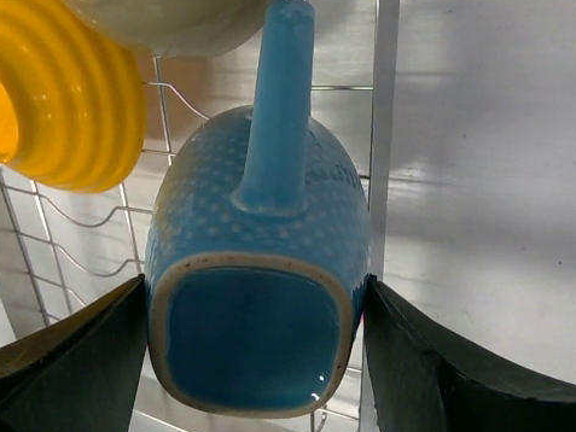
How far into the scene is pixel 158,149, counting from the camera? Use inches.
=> 12.4 inches
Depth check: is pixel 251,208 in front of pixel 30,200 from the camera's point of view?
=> yes
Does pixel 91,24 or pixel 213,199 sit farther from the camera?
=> pixel 91,24
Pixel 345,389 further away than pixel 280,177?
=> yes
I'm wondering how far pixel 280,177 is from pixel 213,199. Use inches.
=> 0.7 inches
